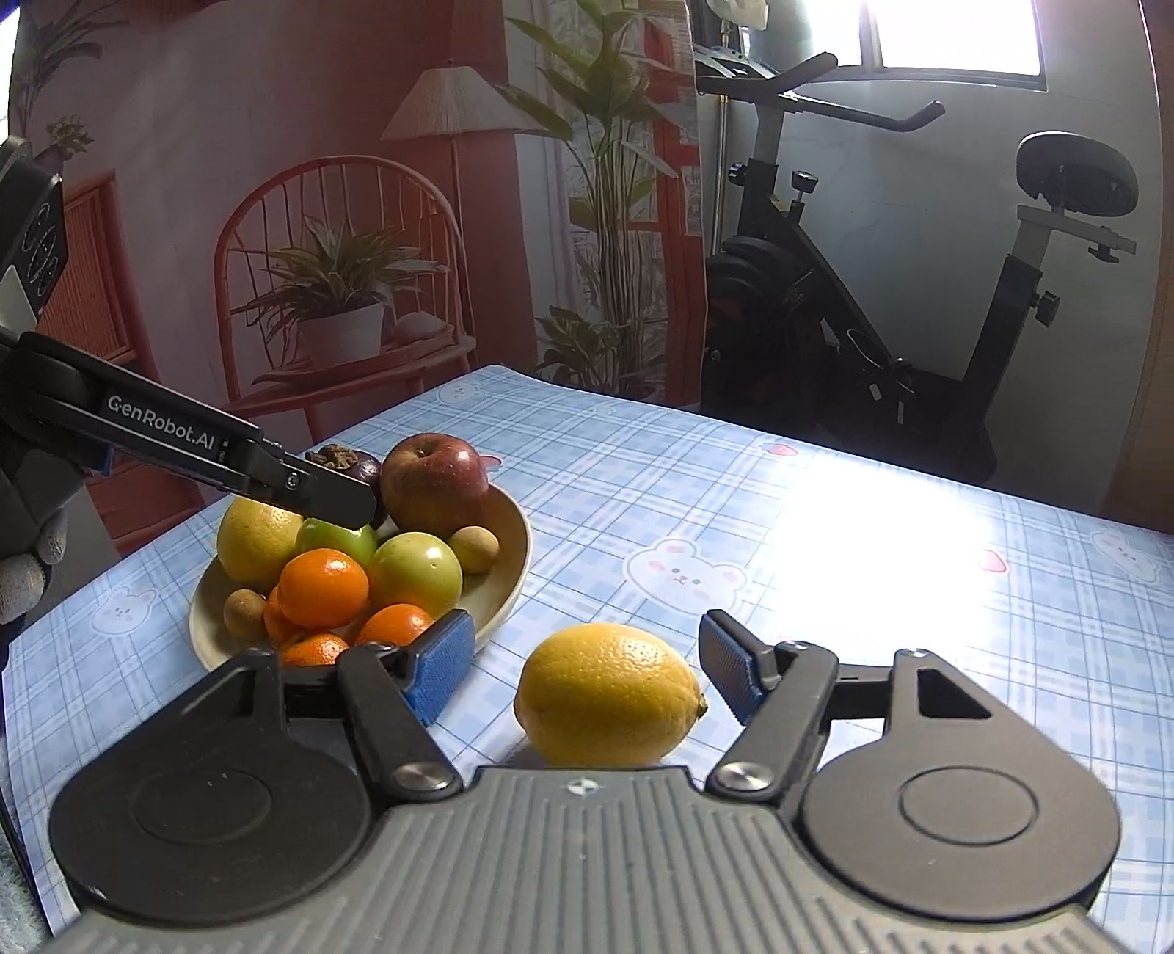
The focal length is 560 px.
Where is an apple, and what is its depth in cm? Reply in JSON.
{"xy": [434, 485], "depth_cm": 28.0}
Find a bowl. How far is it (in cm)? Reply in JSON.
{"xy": [511, 531], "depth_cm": 28.8}
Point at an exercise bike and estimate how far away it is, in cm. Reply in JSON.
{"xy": [797, 362], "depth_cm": 106.7}
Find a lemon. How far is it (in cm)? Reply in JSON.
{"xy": [605, 693], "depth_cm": 16.6}
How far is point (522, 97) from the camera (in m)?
0.742
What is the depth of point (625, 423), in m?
0.451
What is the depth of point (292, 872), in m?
0.040
